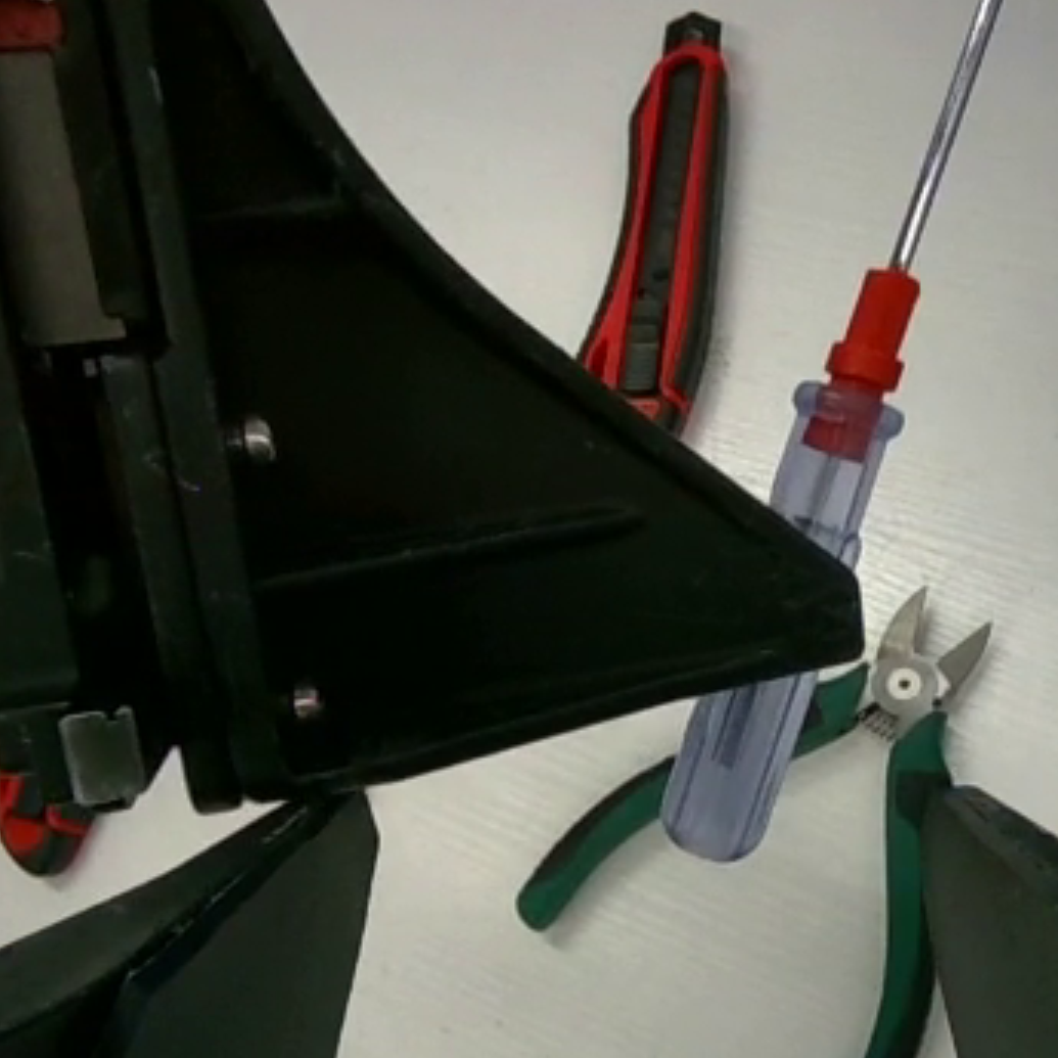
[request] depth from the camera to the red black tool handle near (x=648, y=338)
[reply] 375 millimetres
